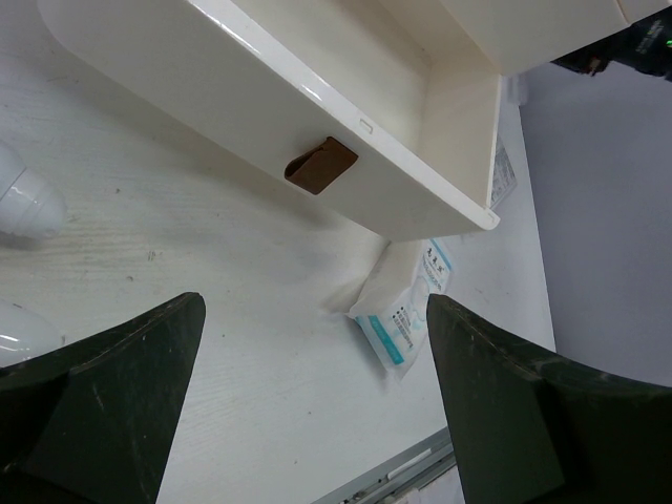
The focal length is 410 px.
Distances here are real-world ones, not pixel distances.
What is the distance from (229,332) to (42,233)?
13.4 centimetres

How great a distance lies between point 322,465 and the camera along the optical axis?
0.337 metres

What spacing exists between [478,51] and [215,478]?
371 mm

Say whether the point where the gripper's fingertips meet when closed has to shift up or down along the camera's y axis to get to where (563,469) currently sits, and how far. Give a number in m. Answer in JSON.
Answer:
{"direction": "down", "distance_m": 0.017}

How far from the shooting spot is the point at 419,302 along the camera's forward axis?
38.1 centimetres

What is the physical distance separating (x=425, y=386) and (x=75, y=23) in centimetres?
41.6

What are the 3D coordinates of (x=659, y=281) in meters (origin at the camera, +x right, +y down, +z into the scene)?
(0.518, 0.040, 0.636)

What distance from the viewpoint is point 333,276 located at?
0.372m

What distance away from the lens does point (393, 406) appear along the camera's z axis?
0.402 meters

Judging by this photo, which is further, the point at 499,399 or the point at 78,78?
the point at 78,78

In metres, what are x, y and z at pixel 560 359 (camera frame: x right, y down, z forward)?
(0.049, 0.022, 0.087)

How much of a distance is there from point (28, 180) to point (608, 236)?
78.2cm

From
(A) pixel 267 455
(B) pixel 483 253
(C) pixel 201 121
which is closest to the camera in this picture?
(C) pixel 201 121

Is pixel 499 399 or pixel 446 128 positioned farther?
pixel 446 128

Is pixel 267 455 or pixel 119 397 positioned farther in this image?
pixel 267 455

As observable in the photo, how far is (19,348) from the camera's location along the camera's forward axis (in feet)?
0.601

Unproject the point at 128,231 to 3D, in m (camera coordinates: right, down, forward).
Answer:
(-0.126, -0.016, 0.260)

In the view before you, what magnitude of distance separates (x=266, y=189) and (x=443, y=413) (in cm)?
31.4

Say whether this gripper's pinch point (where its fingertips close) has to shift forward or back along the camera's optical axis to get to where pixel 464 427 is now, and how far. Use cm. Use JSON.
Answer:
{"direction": "back", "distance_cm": 4.0}

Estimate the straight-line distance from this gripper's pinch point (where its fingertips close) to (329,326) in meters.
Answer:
0.216

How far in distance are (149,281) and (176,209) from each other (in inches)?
2.09

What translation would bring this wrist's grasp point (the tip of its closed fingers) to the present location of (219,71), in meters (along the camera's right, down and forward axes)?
(-0.040, -0.094, 0.023)

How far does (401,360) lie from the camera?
14.81 inches

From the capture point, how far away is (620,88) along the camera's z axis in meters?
0.662

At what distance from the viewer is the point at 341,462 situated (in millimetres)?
351

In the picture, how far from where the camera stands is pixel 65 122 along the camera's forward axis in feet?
0.798

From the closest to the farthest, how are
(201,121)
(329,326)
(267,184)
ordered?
(201,121)
(267,184)
(329,326)
